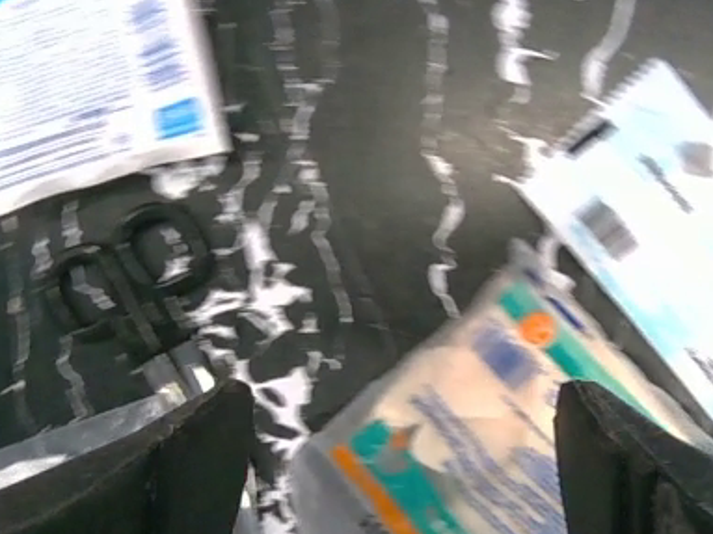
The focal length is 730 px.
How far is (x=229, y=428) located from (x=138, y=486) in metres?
0.041

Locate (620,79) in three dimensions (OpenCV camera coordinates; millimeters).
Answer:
(82, -58, 222)

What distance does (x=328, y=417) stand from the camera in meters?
0.254

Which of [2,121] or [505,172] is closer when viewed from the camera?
[505,172]

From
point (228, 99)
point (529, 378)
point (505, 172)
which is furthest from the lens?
point (228, 99)

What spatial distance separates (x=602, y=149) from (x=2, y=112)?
0.631 feet

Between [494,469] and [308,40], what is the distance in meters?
0.149

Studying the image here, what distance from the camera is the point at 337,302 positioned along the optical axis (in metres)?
0.249

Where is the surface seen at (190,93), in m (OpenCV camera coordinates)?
(-0.050, -0.053, 0.236)

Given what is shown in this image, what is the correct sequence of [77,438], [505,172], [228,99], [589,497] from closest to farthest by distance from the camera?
[589,497] → [505,172] → [228,99] → [77,438]

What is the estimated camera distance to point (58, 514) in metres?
0.080

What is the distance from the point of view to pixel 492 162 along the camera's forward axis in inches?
9.19

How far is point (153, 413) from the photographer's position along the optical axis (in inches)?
10.56

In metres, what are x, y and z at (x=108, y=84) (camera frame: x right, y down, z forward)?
(-0.077, -0.057, 0.244)

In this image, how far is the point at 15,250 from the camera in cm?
27.6

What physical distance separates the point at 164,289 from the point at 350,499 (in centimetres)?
9.6

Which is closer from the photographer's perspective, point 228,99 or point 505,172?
point 505,172

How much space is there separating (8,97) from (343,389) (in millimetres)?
144

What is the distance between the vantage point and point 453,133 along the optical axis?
0.774ft

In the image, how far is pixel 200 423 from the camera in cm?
11.7

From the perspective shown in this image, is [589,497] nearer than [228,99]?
Yes

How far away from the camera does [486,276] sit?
23.7 centimetres

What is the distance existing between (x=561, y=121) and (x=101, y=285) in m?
0.168
